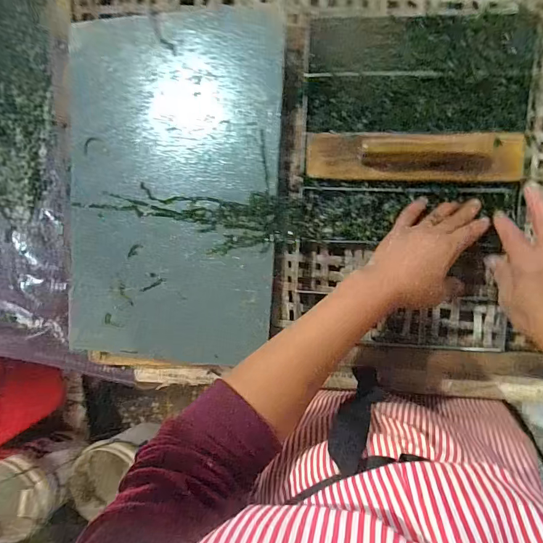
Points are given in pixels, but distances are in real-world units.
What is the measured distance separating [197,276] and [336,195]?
19.8 centimetres

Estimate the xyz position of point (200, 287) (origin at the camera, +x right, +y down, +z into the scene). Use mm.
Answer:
(-88, 24, 485)

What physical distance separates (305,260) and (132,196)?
23.7 centimetres

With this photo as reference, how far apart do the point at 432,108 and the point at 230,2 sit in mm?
277

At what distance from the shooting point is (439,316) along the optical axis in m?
0.439

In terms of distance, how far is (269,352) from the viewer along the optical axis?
12.68 inches

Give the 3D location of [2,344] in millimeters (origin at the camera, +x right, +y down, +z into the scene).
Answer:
(-415, 119, 608)

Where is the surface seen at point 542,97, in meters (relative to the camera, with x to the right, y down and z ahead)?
(0.303, -0.191, 0.417)

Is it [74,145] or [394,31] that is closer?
[394,31]

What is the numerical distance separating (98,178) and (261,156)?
0.722 feet

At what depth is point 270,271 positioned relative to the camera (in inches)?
18.08

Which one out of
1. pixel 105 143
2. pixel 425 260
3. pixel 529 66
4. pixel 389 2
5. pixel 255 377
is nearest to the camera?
pixel 255 377

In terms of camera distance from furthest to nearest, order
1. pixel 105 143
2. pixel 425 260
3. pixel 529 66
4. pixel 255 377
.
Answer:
1. pixel 105 143
2. pixel 529 66
3. pixel 425 260
4. pixel 255 377

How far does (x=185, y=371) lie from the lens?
0.569m

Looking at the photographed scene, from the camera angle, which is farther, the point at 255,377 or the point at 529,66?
the point at 529,66

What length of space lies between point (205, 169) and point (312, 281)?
0.621 feet

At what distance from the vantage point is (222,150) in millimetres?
474

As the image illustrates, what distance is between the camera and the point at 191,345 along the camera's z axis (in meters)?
0.490

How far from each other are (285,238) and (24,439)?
4.398 ft

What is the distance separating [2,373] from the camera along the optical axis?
128.8cm

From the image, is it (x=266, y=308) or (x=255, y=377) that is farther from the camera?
(x=266, y=308)

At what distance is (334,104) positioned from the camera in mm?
443

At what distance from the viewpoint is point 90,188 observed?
1.710 feet
